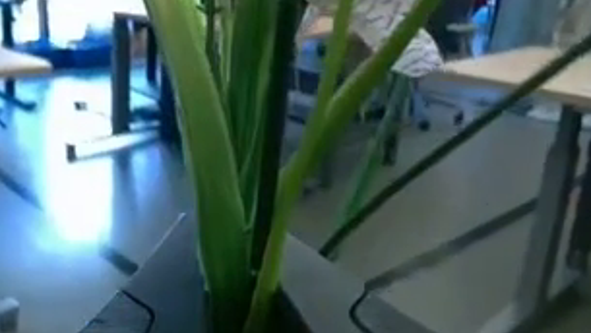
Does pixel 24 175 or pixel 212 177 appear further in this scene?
pixel 24 175

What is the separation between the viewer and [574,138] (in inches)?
81.36

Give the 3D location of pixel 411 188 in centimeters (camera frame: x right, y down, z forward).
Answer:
(55.4, 10.6, 329.3)

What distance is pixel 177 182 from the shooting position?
3.09 m

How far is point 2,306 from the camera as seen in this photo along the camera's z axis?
184.9cm

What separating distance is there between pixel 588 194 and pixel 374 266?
2.665ft

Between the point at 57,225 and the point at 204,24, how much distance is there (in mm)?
2659

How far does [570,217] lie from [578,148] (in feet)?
2.07

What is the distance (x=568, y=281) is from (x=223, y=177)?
100.80 inches

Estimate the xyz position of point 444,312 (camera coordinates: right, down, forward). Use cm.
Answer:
(48.2, 48.5, 225.7)

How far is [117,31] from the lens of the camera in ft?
10.95

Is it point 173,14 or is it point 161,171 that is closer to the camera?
point 173,14

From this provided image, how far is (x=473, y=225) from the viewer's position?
9.649 feet

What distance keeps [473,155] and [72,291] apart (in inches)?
100.40

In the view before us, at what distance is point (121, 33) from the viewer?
10.971 ft

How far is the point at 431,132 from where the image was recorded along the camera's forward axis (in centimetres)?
411.4

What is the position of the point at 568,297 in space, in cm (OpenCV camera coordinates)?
(92.3, 44.8, 241.0)

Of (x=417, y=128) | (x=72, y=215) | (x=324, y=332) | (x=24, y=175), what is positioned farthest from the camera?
(x=417, y=128)

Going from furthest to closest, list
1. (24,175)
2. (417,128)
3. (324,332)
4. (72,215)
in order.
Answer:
(417,128), (24,175), (72,215), (324,332)

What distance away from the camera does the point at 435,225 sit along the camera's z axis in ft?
9.52

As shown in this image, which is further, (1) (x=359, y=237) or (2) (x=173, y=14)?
(1) (x=359, y=237)

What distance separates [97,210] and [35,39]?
244.2cm

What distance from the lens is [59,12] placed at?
182.48 inches
